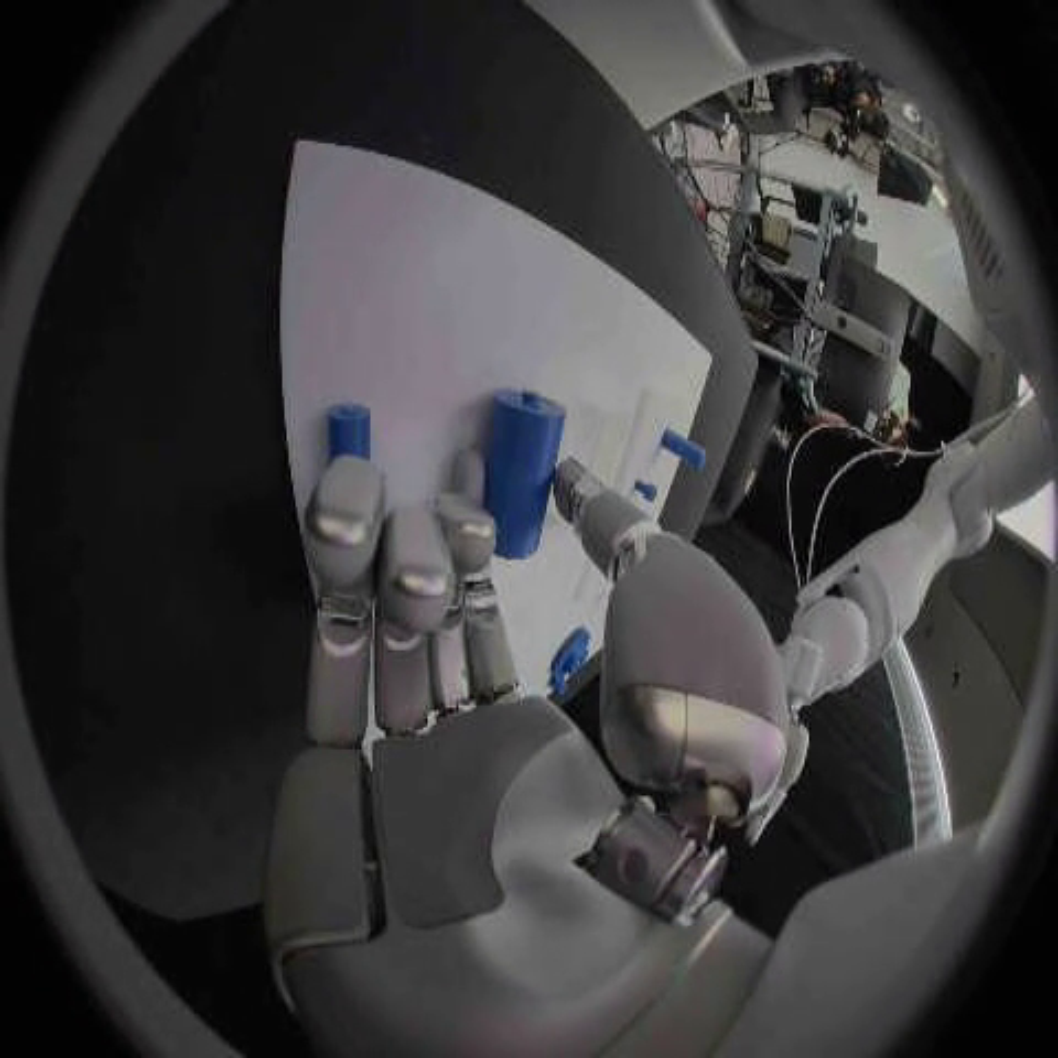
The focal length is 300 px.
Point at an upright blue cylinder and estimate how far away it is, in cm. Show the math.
Pixel: (523, 468)
Opposite edges: (485, 469), (552, 482)
Apparent size = √((552 − 485)² + (482 − 469)²) = 68 px
Actual size ≈ 3.0 cm
Depth = focal length × actual size ÷ apparent size = 300 × 3.0 ÷ 68 = 13.2 cm
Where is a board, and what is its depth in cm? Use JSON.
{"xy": [422, 289], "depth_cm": 8.7}
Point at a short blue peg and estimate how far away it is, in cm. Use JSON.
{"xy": [351, 430], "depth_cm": 8.1}
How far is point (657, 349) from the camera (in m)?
0.19
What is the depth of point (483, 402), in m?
0.12
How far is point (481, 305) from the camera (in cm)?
10.3
